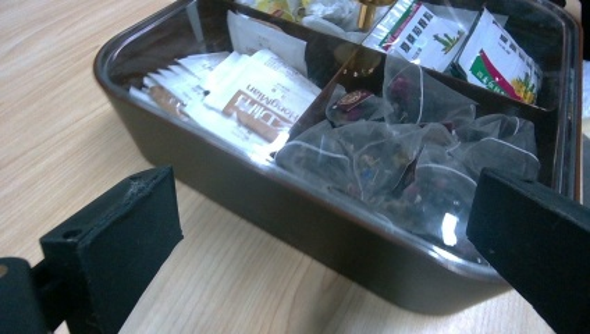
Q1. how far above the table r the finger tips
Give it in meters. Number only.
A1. 0.072

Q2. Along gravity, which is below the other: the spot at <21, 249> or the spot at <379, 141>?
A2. spot at <21, 249>

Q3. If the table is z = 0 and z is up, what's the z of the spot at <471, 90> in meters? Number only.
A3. 0.051

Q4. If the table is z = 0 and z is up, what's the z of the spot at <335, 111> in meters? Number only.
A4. 0.040

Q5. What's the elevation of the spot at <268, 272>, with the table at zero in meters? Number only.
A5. 0.000

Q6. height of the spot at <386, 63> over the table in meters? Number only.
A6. 0.053

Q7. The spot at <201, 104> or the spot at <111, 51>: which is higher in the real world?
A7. spot at <111, 51>

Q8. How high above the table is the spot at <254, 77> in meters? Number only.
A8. 0.040

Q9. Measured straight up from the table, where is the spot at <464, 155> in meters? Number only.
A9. 0.043

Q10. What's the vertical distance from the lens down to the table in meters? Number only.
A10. 0.168

